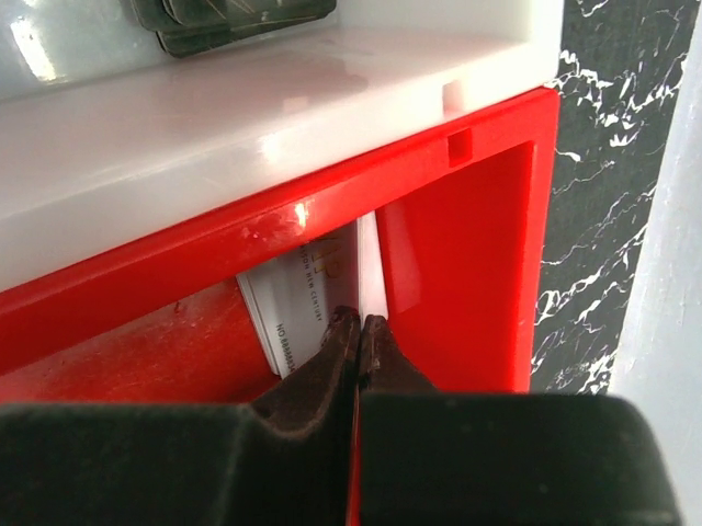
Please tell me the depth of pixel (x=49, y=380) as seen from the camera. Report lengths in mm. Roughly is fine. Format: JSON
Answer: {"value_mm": 146}
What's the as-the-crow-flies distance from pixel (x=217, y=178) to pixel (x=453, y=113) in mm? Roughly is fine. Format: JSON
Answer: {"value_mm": 50}
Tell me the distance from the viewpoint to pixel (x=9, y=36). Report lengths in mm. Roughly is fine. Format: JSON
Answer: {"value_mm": 114}
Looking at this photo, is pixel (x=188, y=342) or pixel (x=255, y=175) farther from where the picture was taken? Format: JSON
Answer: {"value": "pixel (x=188, y=342)"}
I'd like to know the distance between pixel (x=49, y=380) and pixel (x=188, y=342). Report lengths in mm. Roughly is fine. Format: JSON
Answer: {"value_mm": 40}
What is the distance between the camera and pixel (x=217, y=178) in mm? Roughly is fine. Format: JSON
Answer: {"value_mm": 74}
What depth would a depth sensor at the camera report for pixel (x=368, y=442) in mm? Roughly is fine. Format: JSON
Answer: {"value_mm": 31}
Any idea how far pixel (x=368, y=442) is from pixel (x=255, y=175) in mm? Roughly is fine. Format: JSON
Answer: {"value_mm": 55}
